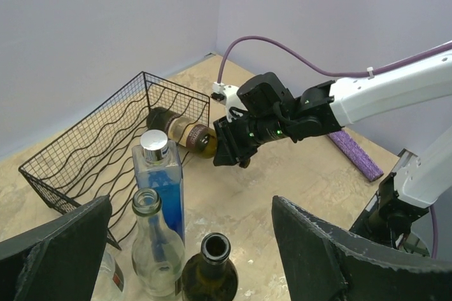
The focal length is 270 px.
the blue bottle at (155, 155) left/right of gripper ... Left.
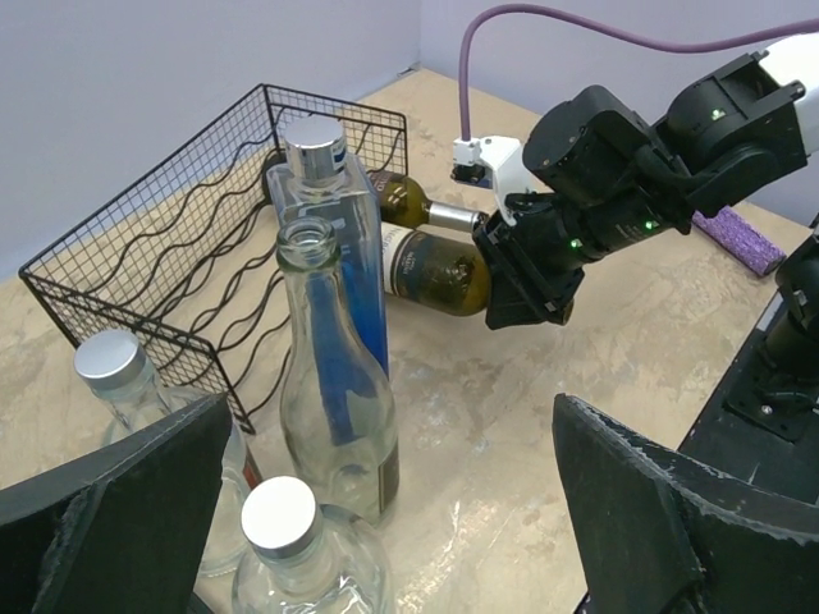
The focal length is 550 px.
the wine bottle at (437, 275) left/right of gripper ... Right.
